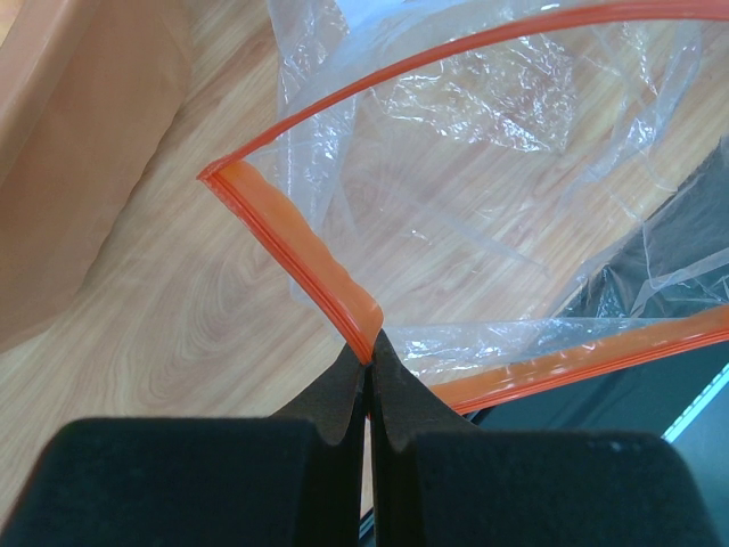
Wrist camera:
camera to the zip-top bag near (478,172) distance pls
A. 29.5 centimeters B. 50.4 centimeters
A.
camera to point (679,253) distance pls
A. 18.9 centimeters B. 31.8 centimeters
B.
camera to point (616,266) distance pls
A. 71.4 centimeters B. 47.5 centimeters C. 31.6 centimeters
C.
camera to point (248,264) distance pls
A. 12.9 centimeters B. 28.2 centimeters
B.
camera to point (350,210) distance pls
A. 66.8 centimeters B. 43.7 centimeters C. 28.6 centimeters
C.
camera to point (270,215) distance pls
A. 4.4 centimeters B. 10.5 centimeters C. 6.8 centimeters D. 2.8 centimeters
B.
